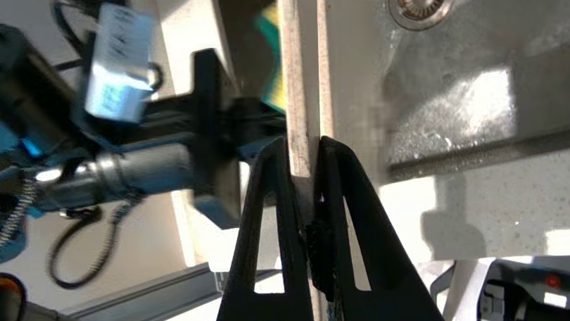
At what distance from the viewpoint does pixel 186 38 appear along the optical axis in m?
0.844

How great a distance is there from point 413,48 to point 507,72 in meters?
0.163

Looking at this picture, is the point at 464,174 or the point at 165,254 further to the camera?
the point at 165,254

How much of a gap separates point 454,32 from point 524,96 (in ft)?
0.497

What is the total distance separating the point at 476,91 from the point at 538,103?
0.301 ft

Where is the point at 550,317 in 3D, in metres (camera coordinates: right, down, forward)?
(0.626, 0.371, 1.089)

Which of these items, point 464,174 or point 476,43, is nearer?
point 464,174

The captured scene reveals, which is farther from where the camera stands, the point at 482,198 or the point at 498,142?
the point at 498,142

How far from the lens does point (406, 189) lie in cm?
56.5

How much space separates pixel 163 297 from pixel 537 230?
0.612m

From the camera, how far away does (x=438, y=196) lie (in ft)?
1.761

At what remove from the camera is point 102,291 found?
73.2 cm

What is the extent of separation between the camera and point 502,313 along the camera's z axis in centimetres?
116.7

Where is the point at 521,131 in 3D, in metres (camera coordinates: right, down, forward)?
(0.339, -0.042, 0.668)

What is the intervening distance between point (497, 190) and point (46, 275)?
0.647 m

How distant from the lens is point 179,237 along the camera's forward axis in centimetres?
84.5

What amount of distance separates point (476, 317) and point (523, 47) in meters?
0.812

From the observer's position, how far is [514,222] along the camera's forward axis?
0.471 m

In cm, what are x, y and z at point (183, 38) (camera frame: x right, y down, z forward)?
(-19.4, -23.0, 85.1)

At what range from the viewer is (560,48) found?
0.628m

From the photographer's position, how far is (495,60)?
27.09 inches
